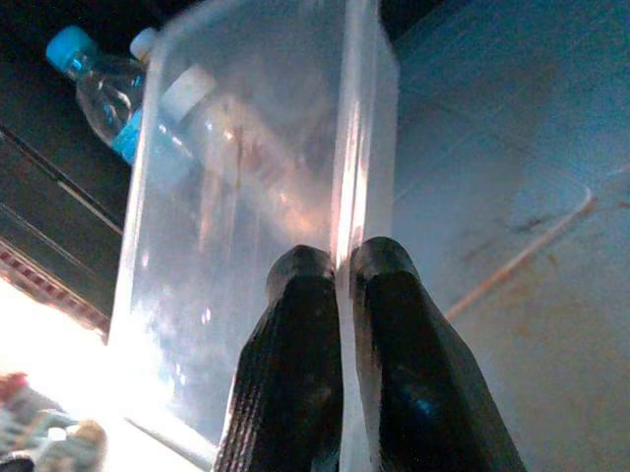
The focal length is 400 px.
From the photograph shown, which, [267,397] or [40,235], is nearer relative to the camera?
[267,397]

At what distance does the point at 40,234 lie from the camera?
2.142ft

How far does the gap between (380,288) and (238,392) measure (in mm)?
31

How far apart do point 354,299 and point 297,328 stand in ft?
0.091

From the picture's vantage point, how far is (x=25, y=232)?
643 millimetres

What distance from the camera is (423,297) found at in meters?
0.072

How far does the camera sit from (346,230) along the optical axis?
0.331ft

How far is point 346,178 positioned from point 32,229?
2.354 ft

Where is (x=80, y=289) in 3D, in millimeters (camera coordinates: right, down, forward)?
(-402, 100, 680)

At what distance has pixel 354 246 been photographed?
10.0 centimetres

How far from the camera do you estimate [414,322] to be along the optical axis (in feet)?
0.216

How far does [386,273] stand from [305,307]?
1.9 cm

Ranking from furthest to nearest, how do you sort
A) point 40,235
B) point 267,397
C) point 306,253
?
point 40,235 → point 306,253 → point 267,397

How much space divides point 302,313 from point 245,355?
1.2 centimetres

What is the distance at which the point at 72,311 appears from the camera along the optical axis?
2.322 feet

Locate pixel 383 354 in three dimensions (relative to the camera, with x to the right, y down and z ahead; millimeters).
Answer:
(11, 20, 64)

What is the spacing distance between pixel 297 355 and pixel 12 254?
754mm

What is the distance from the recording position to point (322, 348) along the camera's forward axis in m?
0.062

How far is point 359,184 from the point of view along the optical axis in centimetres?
10.6

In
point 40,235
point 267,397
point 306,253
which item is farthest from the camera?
point 40,235

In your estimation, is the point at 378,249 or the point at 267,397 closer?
the point at 267,397

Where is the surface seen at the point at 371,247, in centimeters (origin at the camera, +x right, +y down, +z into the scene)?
(1.3, 0.4, 9.1)
